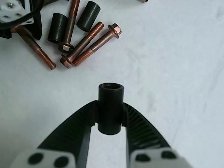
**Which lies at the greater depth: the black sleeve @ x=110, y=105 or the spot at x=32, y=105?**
Between the black sleeve @ x=110, y=105 and the spot at x=32, y=105, the more distant from the lens is the spot at x=32, y=105.

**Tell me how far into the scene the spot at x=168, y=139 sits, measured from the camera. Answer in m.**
The camera is separated from the spot at x=168, y=139 by 0.217 m.

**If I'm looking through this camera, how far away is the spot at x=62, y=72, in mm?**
In camera coordinates, the spot at x=62, y=72 has a depth of 206 mm.

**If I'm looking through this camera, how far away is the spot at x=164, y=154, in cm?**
In camera coordinates, the spot at x=164, y=154 has a depth of 7.9 cm.

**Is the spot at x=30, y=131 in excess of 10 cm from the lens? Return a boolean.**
True

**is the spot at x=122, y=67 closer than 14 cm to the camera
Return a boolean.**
False

